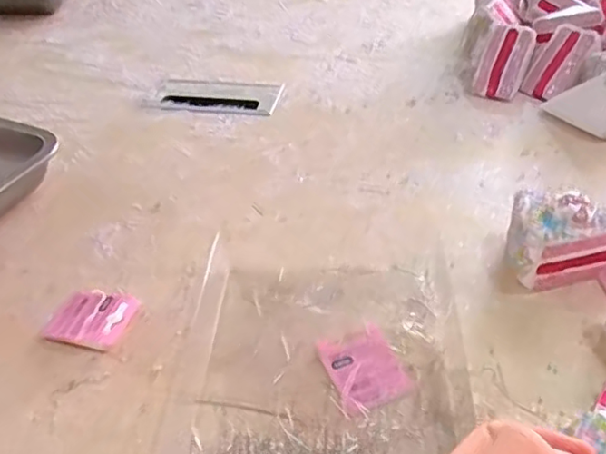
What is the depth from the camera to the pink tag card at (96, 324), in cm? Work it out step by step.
Opposite edges: (41, 335), (140, 303)
Real size parallel to the image plane ≈ 7.4 cm
Size in pixels = √((140 − 41)² + (335 − 303)²) = 104 px
Focal length ≈ 590 px
Distance from the camera = focal length × real size ÷ size in pixels = 590 × 7.4 ÷ 104 = 42.0 cm
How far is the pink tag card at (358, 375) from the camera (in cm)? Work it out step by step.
Opposite edges: (349, 336), (382, 405)
Real size parallel to the image plane ≈ 5.0 cm
Size in pixels = √((382 − 349)² + (405 − 336)²) = 76 px
Distance from the camera = focal length × real size ÷ size in pixels = 590 × 5.0 ÷ 76 = 38.8 cm
